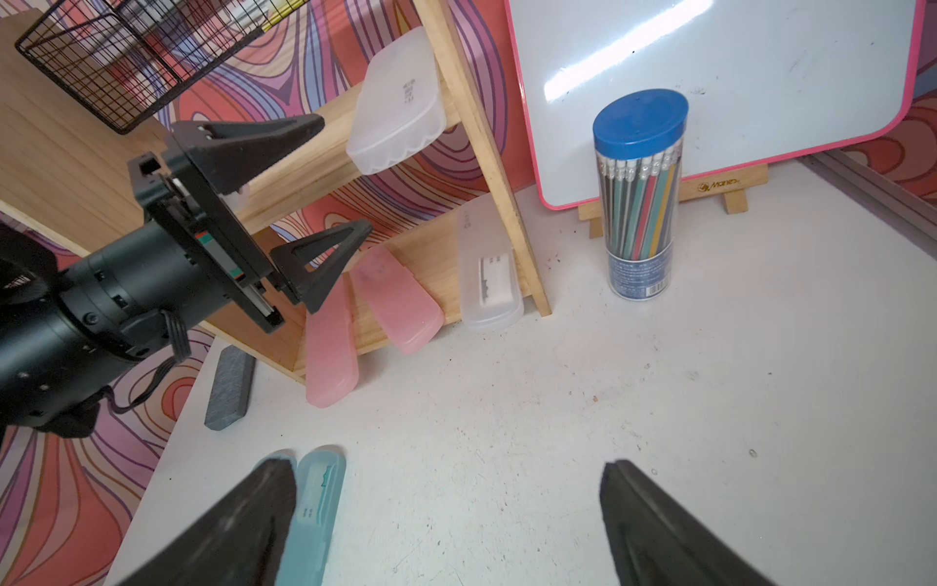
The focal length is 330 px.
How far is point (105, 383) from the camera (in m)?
0.176
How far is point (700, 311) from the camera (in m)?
0.362
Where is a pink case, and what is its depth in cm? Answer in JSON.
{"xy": [408, 314], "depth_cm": 44.0}
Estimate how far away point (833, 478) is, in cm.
25.4
